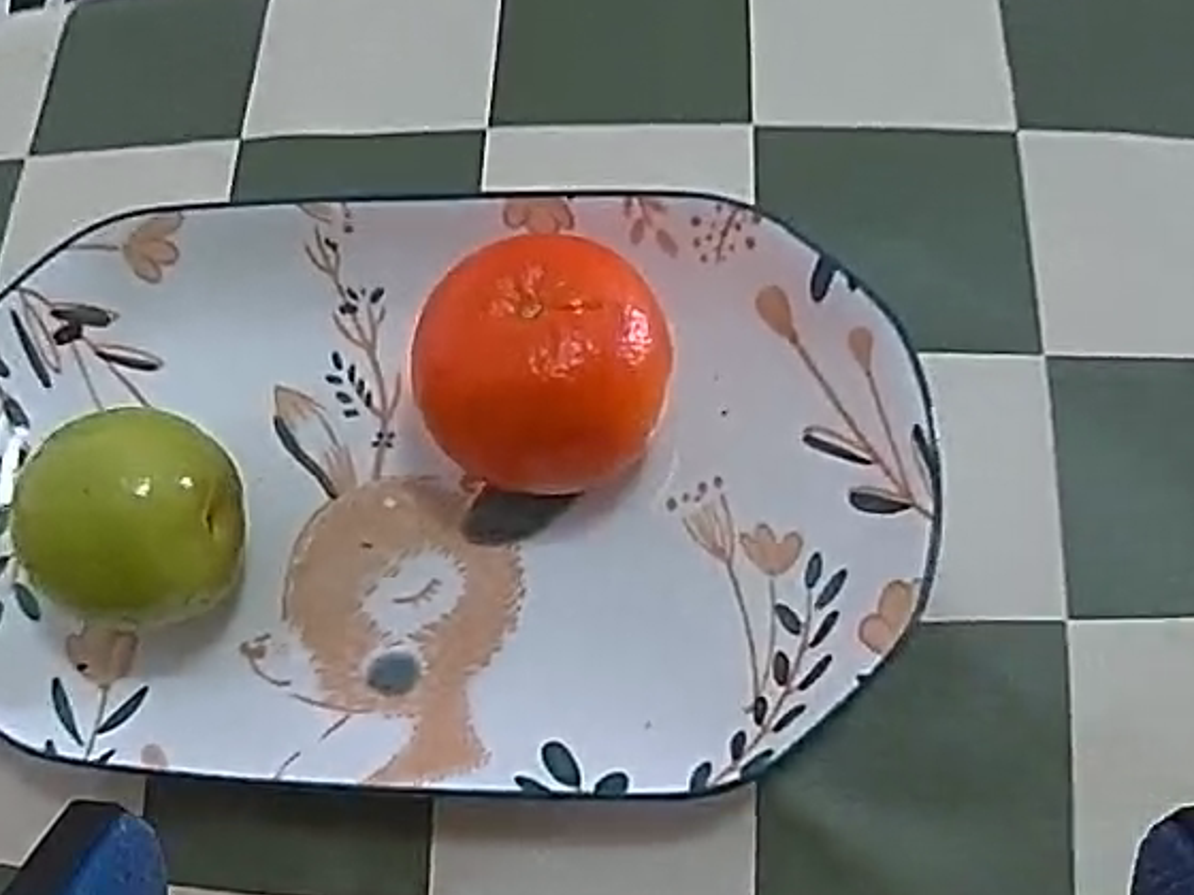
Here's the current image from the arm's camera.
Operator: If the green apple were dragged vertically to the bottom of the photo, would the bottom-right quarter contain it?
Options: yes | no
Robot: no
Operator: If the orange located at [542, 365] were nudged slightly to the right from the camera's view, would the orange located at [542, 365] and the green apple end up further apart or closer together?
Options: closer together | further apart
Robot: further apart
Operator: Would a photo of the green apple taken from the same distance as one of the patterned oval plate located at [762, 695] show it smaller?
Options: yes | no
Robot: yes
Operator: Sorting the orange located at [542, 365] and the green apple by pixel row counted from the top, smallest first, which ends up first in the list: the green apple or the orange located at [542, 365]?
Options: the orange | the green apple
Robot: the orange
